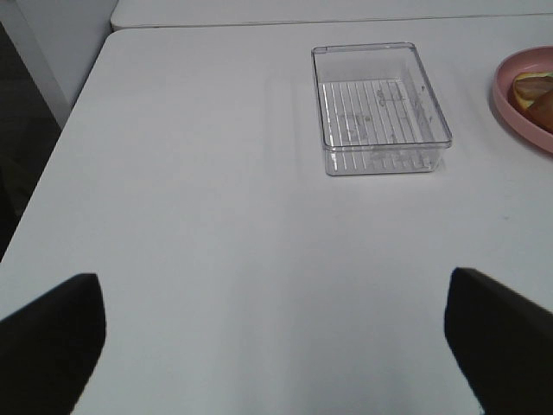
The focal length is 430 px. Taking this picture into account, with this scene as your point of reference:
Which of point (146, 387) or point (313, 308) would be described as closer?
point (146, 387)

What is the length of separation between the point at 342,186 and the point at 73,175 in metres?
0.308

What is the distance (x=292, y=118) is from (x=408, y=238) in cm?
21.6

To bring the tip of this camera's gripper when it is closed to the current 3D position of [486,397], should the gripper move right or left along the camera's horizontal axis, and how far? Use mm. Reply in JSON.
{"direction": "right", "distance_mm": 51}

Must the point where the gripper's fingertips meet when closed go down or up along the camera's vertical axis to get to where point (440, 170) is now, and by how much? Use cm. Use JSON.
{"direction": "up", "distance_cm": 5.2}

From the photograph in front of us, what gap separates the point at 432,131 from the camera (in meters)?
0.487

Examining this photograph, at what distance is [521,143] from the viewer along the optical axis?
50.1cm

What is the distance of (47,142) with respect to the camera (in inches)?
62.62

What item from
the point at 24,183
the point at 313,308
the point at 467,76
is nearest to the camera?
the point at 313,308

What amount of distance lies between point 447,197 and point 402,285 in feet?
0.400

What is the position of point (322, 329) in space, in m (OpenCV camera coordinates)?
(0.041, 0.120, 0.365)

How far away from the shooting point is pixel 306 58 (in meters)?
0.633

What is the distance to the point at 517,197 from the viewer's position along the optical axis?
0.451m

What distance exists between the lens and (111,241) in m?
0.433

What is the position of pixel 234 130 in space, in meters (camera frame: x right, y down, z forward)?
(-0.050, -0.072, 0.535)

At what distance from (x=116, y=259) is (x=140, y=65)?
13.19 inches

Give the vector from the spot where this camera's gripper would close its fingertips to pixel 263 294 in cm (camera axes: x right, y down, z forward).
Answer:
(-1.1, 6.5, 26.8)

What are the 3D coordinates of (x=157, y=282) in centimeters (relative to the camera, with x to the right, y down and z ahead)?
(-11.0, 8.8, 40.1)

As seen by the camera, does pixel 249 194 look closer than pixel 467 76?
Yes

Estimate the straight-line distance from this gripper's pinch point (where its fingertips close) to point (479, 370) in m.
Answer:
0.054

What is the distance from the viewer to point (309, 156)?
50.1 cm

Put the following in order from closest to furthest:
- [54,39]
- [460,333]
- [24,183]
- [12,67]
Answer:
[460,333], [54,39], [24,183], [12,67]

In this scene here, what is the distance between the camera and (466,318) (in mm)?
111

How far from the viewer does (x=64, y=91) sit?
1.872ft

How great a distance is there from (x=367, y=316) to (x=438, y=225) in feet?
0.417

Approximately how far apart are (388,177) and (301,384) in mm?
241

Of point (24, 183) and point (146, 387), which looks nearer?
point (146, 387)
